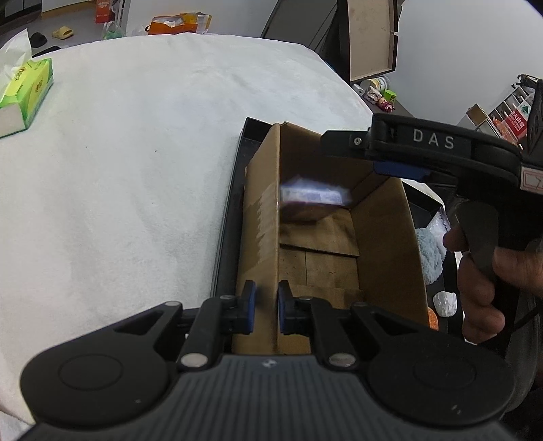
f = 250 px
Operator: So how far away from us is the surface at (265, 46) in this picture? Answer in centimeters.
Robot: Around 53.7 centimeters.
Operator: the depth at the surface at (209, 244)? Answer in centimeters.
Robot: Estimated at 25.0 centimeters.
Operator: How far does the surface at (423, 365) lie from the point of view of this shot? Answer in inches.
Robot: About 2.0 inches from the camera.
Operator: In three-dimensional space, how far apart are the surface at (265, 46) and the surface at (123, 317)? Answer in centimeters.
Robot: Close to 66.1 centimeters.
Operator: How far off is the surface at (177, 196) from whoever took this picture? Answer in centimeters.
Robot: Maybe 26.2 centimeters.
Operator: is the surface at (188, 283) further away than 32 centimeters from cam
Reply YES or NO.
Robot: NO
